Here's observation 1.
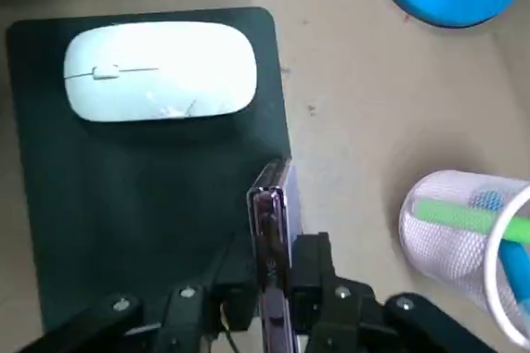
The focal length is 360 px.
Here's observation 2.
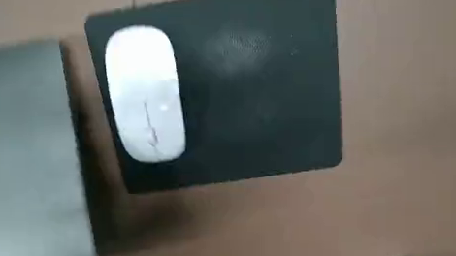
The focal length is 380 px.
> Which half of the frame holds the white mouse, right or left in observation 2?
Left
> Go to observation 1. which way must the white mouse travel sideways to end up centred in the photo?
Right
